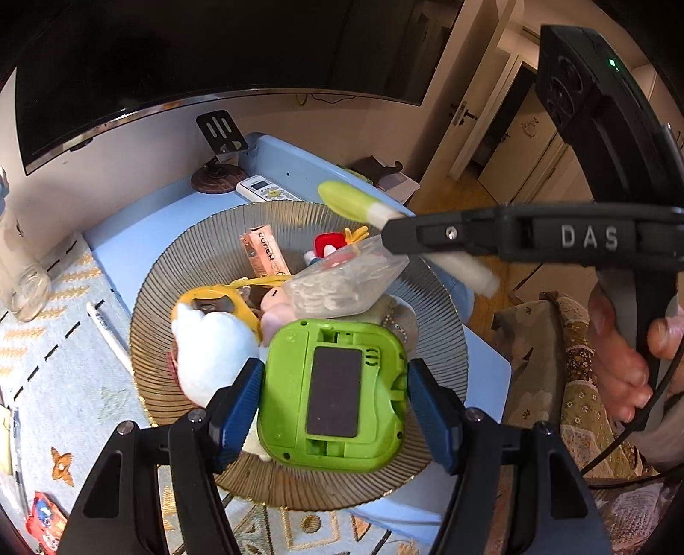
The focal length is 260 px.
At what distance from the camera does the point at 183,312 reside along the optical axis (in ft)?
0.48

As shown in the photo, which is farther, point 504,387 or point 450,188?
point 450,188

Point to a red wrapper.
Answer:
[45, 521]

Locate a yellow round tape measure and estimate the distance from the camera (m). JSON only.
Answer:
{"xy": [210, 301], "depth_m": 0.191}

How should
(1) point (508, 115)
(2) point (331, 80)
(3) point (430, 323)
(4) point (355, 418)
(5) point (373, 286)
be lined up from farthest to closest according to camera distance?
(1) point (508, 115) > (2) point (331, 80) > (3) point (430, 323) > (5) point (373, 286) > (4) point (355, 418)

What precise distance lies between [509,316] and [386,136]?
102.7 cm

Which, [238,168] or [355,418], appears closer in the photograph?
[355,418]

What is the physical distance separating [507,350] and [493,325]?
0.776 ft

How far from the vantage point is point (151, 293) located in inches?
6.43

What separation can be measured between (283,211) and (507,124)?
368.7 cm

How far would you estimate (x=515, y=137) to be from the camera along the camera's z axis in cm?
224.8

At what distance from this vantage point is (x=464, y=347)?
0.753 ft

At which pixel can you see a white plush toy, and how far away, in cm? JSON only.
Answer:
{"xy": [210, 346], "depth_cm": 12.7}

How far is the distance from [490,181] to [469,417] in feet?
11.69

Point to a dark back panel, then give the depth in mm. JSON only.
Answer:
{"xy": [334, 386], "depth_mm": 104}

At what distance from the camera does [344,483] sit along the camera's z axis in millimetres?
138

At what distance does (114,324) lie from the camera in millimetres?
196

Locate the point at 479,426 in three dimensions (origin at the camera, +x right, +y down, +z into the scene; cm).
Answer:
(4.5, 4.2, 6.6)

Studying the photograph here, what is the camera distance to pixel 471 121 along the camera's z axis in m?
1.12

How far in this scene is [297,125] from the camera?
483mm

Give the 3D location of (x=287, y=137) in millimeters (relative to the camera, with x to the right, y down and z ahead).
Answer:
(-104, -329, 489)
